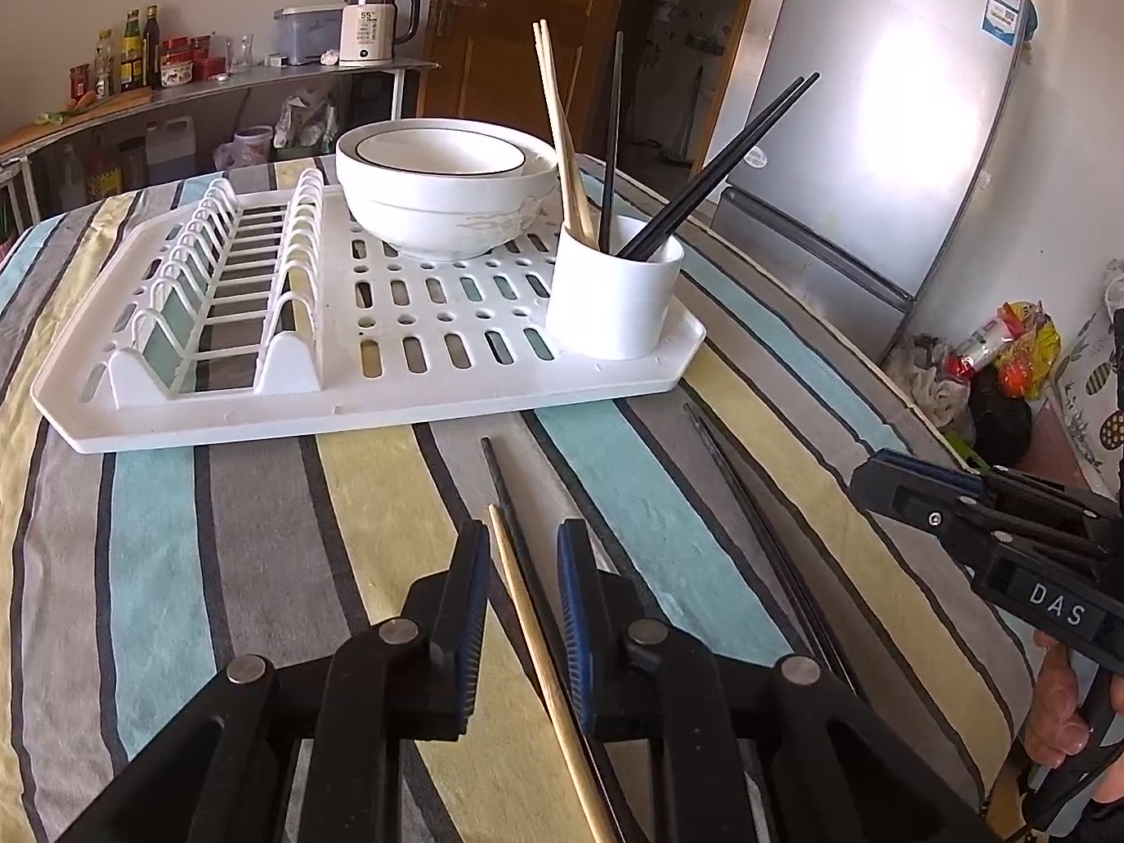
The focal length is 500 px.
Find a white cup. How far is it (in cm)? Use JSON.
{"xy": [608, 307], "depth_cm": 25.2}
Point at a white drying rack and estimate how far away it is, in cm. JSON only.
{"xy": [240, 317], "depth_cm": 25.4}
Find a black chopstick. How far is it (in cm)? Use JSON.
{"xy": [640, 247], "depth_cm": 27.3}
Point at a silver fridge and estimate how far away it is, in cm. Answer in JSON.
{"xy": [840, 166], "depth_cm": 75.5}
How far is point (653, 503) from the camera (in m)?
0.218
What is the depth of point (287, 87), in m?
1.191
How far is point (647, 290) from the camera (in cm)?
24.5
